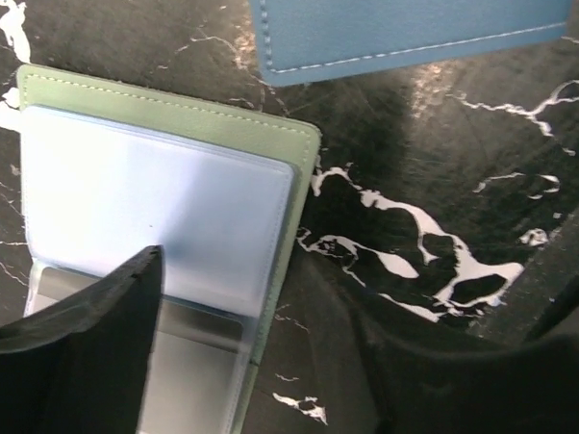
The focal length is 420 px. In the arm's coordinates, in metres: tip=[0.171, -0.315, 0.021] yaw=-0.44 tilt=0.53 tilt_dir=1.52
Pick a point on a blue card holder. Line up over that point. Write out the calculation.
Blue card holder: at (360, 22)
Where the gripper would land: (231, 256)
Gap right in the image ≈ 0.036 m
Gap up in the image ≈ 0.077 m
Image right, in the arm's axes = (cos(yaw), sin(yaw)) = (cos(-0.44), sin(-0.44)) = (0.905, -0.426)
Image up, in the arm's axes = (-sin(yaw), cos(yaw)) = (0.426, 0.905)
Move = gap right · image right + gap up · image up = 0.036 · (0.905, -0.426) + 0.077 · (0.426, 0.905) = (0.065, 0.054) m
Target = tip + move = (0.171, -0.315) + (0.065, 0.054) = (0.236, -0.261) m
Distance to move = √(0.065² + 0.054²) = 0.085 m
Lined up to begin with (within 0.02 m)? 0.085 ≥ 0.02, so no
